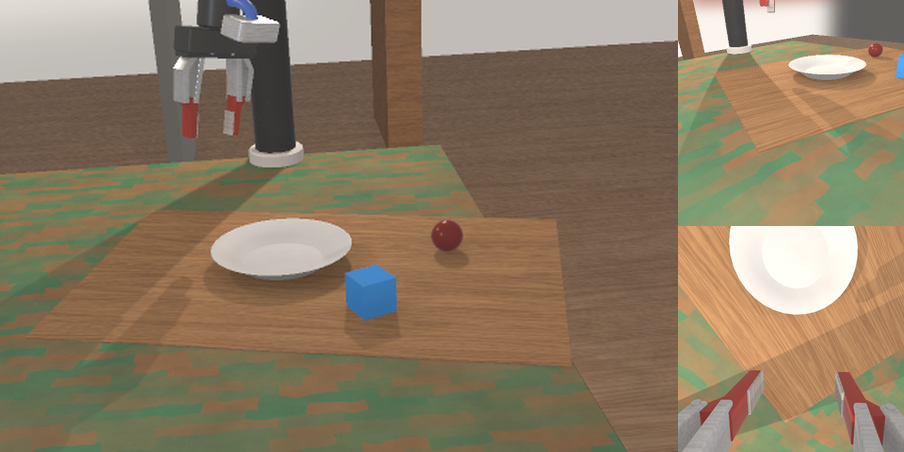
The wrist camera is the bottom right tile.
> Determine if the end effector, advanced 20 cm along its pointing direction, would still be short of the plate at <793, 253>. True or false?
false
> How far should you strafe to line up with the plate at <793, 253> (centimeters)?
1.7 left
